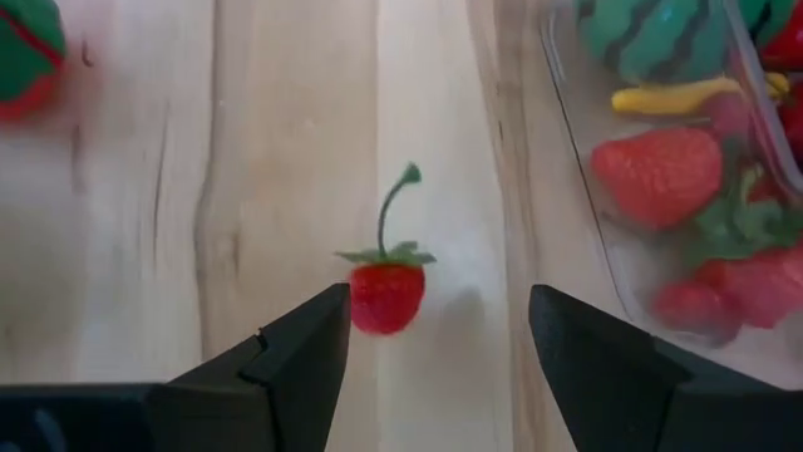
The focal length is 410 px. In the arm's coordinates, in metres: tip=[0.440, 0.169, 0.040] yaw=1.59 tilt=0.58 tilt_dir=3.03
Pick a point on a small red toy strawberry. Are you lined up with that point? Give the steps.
Small red toy strawberry: at (385, 280)
Where the gripper would land: (429, 304)
Offset right in the picture ~ -0.015 m
Offset up in the picture ~ 0.006 m
Picture right, in the arm's axes = (cos(yaw), sin(yaw)) = (cos(1.59), sin(1.59)) = (-0.019, 1.000)
Picture up, in the arm's axes = (-sin(yaw), cos(yaw)) = (-1.000, -0.019)
Move = offset right * picture right + offset up * picture up = -0.015 * (-0.019, 1.000) + 0.006 * (-1.000, -0.019) = (-0.006, -0.015) m
New position = tip + move = (0.440, 0.169) + (-0.006, -0.015) = (0.434, 0.154) m
Length of the move = sqrt((-0.006)**2 + (-0.015)**2) = 0.016 m
Lined up (within 0.02 m)? 0.016 < 0.02, so yes
